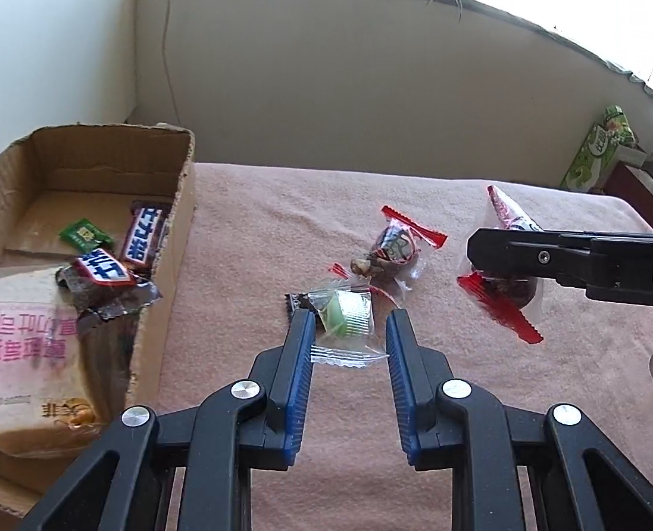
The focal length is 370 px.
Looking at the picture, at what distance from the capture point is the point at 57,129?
0.727 feet

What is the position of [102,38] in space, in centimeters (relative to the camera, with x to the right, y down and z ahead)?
(-36.1, -33.7, 40.9)

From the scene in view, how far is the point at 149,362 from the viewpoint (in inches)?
5.73

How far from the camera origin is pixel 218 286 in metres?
0.232

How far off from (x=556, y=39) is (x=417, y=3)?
0.371m

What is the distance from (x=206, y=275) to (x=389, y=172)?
2.174 feet

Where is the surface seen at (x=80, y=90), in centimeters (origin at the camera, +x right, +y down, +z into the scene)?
(-36.2, -23.7, 39.5)

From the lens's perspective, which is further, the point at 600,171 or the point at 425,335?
the point at 600,171

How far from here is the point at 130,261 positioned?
0.652 ft

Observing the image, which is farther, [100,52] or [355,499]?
[100,52]

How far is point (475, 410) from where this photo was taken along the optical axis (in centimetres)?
7.2

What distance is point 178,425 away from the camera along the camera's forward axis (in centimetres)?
7.4

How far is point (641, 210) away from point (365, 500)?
1005 millimetres

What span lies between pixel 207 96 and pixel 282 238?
51.6 centimetres

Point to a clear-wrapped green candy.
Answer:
[344, 320]

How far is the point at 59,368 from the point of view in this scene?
133mm

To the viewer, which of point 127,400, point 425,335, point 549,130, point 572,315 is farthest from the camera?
point 549,130

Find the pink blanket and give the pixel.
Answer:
[477,378]

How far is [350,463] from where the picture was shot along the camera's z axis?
166 millimetres
